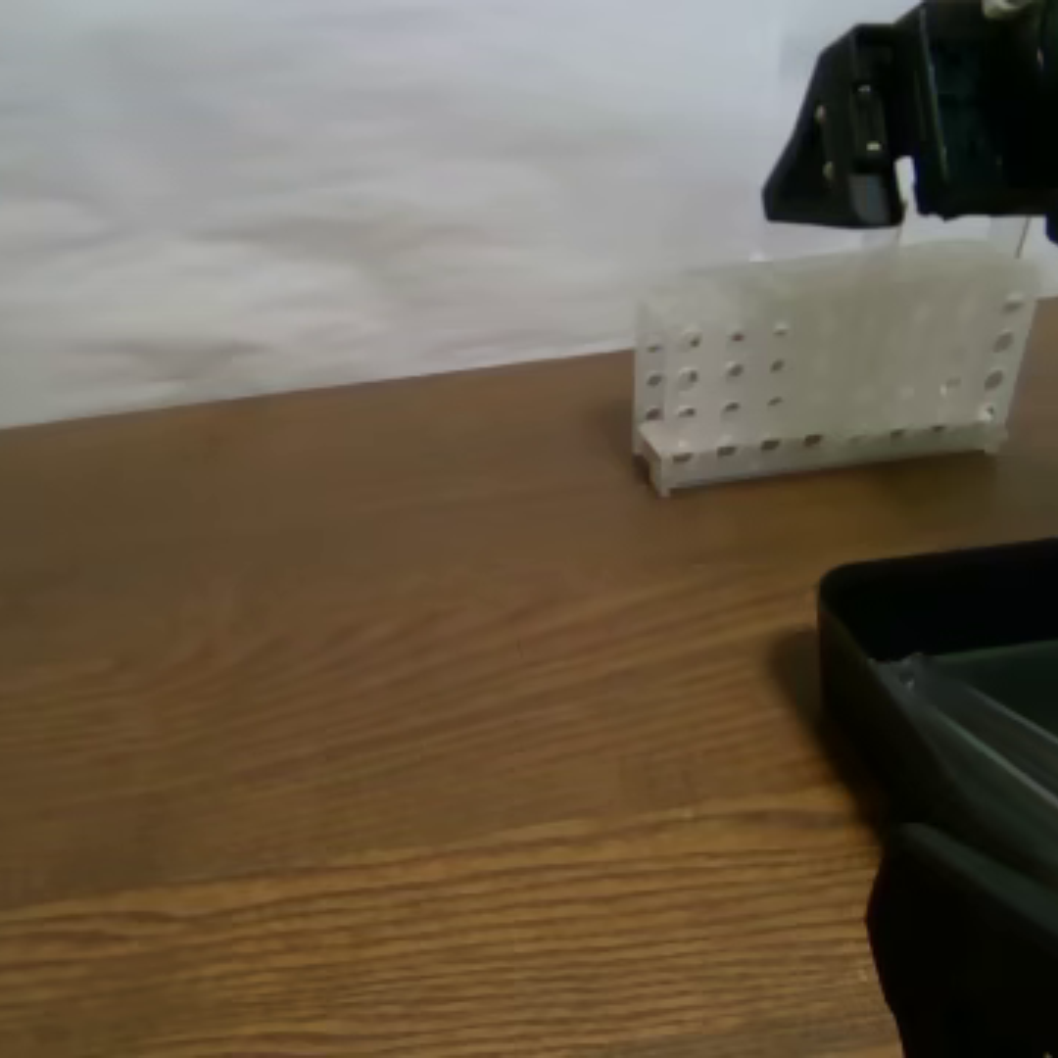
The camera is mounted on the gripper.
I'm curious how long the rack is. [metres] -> Approximately 0.188 m.
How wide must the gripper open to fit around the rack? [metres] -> I'd say 0.104 m.
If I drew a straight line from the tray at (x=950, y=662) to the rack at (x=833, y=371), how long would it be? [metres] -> ~0.165 m
